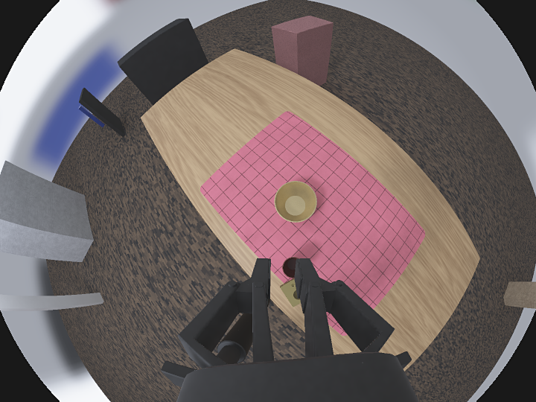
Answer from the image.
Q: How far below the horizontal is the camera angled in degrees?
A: 74
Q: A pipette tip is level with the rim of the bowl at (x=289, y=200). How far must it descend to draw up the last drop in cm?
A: 4.9
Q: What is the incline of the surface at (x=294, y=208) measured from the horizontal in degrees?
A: 0
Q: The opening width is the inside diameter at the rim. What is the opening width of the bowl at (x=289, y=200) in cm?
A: 10.2
